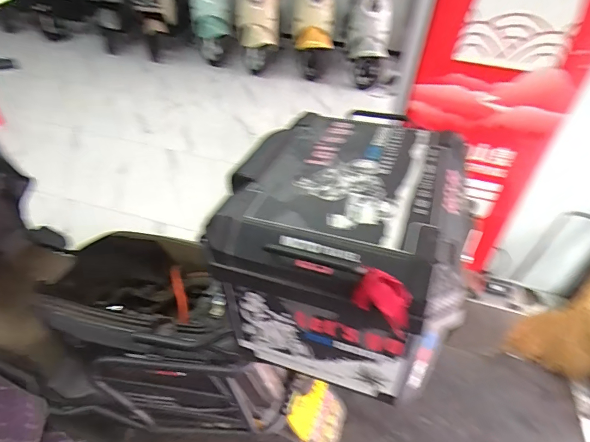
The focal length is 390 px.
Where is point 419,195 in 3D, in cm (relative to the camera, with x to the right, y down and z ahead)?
(18.1, -3.7, 56.7)

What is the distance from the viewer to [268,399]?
97.2cm

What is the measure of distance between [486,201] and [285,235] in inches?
58.49

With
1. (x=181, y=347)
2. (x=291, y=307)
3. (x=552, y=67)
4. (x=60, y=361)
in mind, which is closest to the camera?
(x=291, y=307)

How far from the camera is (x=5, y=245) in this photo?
139.0 cm

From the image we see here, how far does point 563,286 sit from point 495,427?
839mm

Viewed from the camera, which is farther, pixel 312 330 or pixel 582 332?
pixel 582 332

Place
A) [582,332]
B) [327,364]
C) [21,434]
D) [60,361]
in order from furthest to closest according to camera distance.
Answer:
[582,332] > [60,361] > [327,364] > [21,434]

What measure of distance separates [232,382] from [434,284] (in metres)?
0.585

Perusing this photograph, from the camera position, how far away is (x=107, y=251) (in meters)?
1.190

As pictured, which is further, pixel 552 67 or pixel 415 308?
pixel 552 67

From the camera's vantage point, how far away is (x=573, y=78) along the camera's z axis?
4.515 feet

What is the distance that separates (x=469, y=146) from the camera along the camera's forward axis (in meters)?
1.599

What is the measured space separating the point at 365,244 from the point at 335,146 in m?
0.251

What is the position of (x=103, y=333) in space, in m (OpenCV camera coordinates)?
(-0.465, 0.273, 0.944)

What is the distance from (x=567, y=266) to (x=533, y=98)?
3.029 ft

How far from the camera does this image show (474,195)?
5.603ft

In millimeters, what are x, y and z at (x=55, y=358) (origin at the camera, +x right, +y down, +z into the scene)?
(-710, 410, 1156)

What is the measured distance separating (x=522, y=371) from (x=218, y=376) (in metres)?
1.466

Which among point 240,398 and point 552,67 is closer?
point 240,398

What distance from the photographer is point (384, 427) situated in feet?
4.779

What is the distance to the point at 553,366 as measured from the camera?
1650mm

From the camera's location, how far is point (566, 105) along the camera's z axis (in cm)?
143.1
